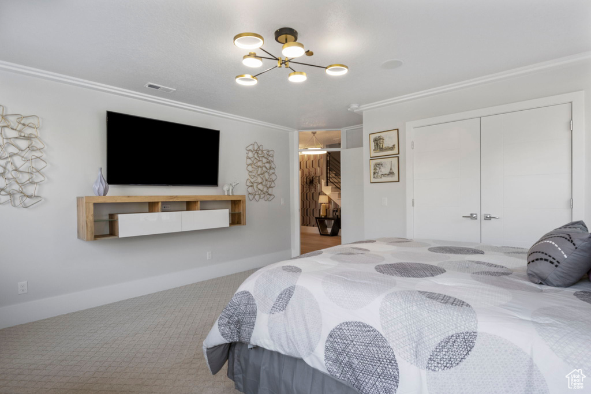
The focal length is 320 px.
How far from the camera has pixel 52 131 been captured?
3104 millimetres

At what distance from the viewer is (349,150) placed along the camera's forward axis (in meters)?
5.30

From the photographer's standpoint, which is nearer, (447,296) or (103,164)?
(447,296)

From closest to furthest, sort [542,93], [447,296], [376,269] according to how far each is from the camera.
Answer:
[447,296] < [376,269] < [542,93]

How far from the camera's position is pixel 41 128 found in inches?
120

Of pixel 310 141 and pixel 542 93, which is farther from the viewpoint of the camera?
pixel 310 141

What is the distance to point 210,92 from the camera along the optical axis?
363 centimetres

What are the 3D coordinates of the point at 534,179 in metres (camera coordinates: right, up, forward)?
(2.27, 0.16, 3.01)

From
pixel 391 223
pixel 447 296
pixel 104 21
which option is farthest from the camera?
pixel 391 223

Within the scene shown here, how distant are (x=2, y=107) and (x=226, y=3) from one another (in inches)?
94.1

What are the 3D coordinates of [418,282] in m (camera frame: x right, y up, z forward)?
(0.54, -0.38, 1.39)

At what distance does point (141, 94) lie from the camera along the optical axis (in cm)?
364

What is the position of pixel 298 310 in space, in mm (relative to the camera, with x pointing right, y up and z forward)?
(14, -518, 1440)

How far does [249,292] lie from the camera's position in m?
1.67

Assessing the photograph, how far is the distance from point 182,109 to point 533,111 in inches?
155

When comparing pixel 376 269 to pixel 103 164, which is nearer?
pixel 376 269

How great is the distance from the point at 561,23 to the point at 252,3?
2195mm

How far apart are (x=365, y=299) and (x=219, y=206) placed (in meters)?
3.60

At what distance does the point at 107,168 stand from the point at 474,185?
13.0 ft

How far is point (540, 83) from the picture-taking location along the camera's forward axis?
9.81 feet

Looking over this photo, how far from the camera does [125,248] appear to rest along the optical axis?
3623 mm

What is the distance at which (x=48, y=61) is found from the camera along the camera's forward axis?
275 centimetres

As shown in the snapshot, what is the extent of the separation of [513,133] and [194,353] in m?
3.48
